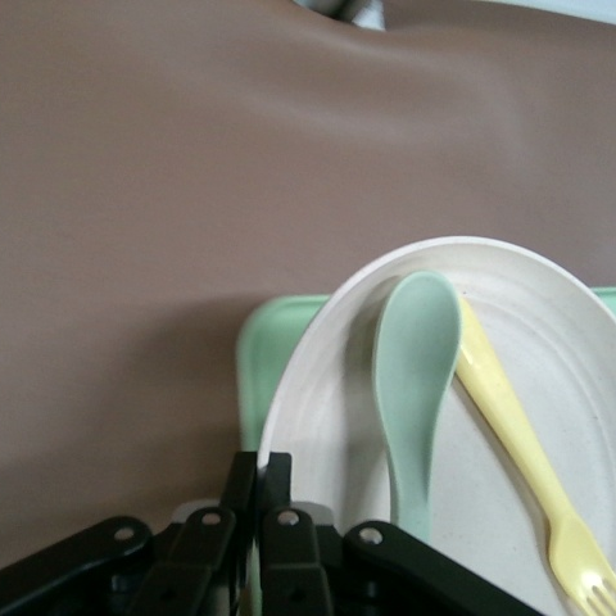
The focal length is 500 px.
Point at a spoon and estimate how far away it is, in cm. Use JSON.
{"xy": [419, 327], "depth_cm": 19.3}
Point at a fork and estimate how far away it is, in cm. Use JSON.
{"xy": [580, 567], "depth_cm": 20.8}
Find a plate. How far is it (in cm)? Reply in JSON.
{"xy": [592, 397], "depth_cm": 22.5}
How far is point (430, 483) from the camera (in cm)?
18.4
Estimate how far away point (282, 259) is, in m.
0.31
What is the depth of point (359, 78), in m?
0.34
